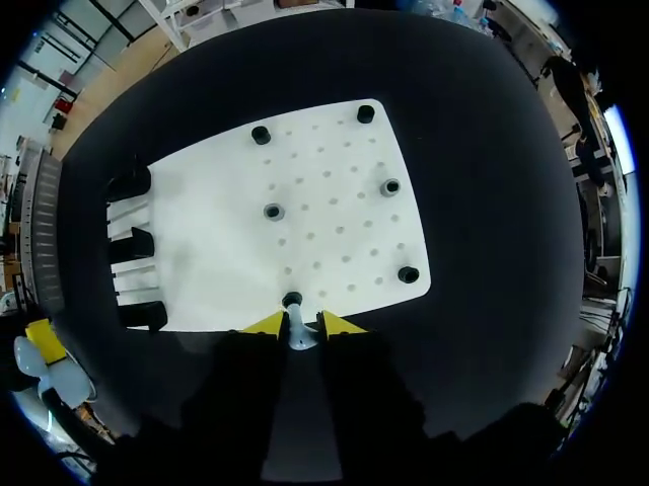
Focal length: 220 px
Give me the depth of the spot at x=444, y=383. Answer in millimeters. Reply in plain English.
That's 137 mm.
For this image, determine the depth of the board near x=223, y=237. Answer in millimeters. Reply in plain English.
I'd say 148 mm.
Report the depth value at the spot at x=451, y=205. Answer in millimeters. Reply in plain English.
Around 144 mm.
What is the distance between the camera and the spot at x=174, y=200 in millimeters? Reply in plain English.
Roughly 152 mm.
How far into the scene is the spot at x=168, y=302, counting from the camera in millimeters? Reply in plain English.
That's 150 mm.
